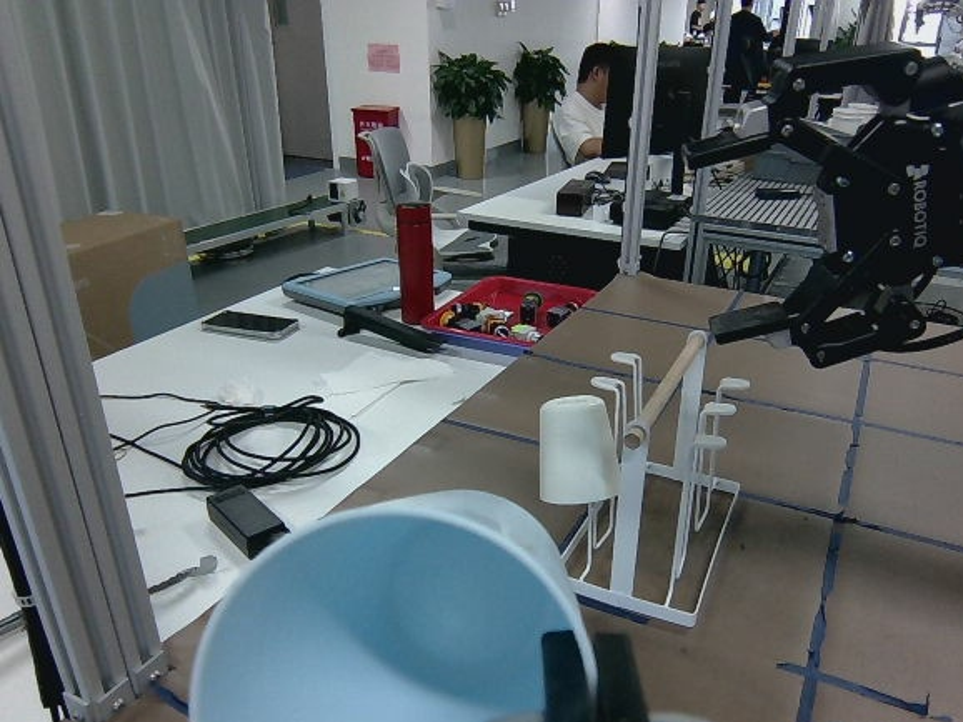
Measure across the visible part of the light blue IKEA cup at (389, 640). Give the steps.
Real size ≈ 7.5 cm
Endpoints: (194, 674), (577, 609)
Size in the image = √((577 - 194)² + (674 - 609)²) = 388 px
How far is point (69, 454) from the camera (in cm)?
46.9
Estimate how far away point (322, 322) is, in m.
1.453
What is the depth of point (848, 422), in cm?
100.1
